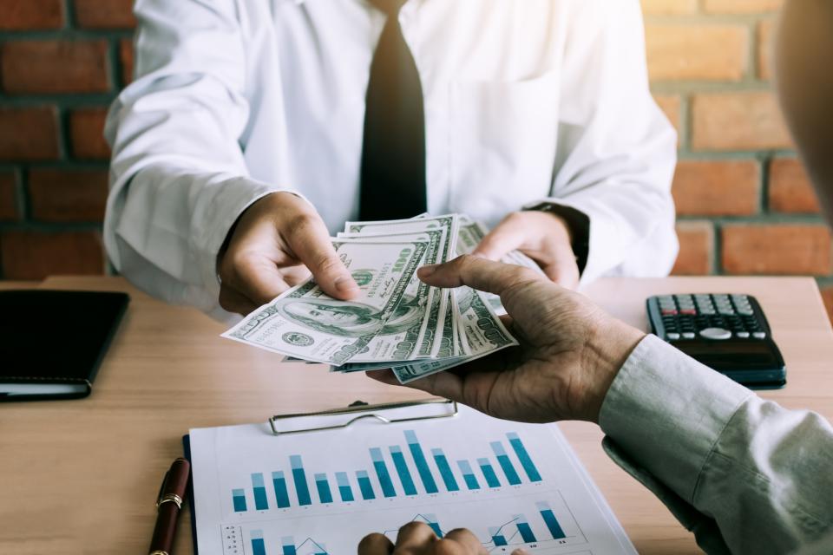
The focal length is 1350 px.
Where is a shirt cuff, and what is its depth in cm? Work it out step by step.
Pixel: (668, 413)
Endpoints: (649, 335), (691, 501)
Size in pixels = √((691 − 649)² + (501 − 335)²) = 171 px
Real size ≈ 8.9 cm
Distance from the camera = focal length × real size / size in pixels = 1350 × 8.9 / 171 = 70.3 cm
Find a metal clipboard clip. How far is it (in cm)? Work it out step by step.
Pixel: (363, 413)
Endpoints: (269, 425), (456, 406)
Size in pixels = √((456 − 269)² + (425 − 406)²) = 188 px
Real size ≈ 11.1 cm
Distance from the camera = focal length × real size / size in pixels = 1350 × 11.1 / 188 = 79.7 cm
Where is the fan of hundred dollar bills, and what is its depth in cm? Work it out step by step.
Pixel: (387, 305)
Endpoints: (226, 336), (538, 269)
Size in pixels = √((538 − 226)² + (336 − 269)²) = 319 px
Real size ≈ 18.8 cm
Distance from the camera = focal length × real size / size in pixels = 1350 × 18.8 / 319 = 79.6 cm
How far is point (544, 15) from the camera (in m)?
1.158
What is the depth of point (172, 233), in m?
0.994
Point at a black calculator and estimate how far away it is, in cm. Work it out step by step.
Pixel: (722, 335)
Endpoints: (649, 298), (786, 369)
Size in pixels = √((786 − 649)² + (369 − 298)²) = 154 px
Real size ≈ 9.9 cm
Distance from the camera = focal length × real size / size in pixels = 1350 × 9.9 / 154 = 86.8 cm
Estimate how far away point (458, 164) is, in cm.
116.0
